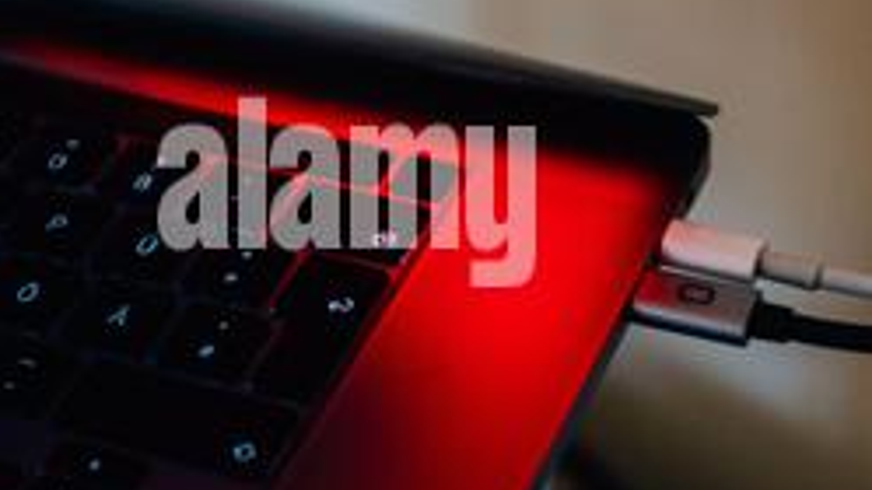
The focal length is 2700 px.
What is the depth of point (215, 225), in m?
0.52
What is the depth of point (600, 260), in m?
0.51
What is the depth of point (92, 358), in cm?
49.6
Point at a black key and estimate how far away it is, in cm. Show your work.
Pixel: (176, 421)
Opposite edges: (71, 397), (285, 442)
Apparent size = sqrt((285 - 71)^2 + (442 - 397)^2) = 219 px
Real size ≈ 3.9 cm
Distance from the camera = focal length * real size / apparent size = 2700 * 3.9 / 219 = 48.1 cm
